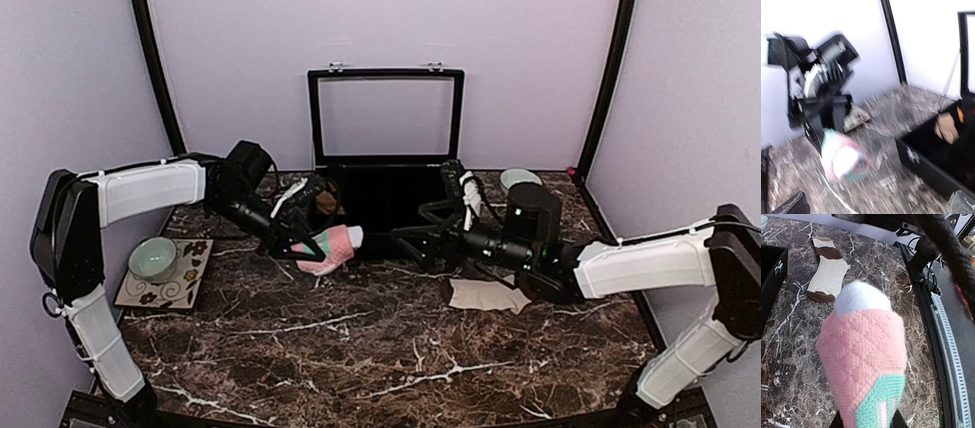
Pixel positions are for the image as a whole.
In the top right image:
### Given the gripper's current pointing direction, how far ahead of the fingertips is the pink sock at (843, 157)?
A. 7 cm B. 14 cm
A. 7 cm

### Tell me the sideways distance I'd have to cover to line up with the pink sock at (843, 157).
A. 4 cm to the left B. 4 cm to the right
A. 4 cm to the left

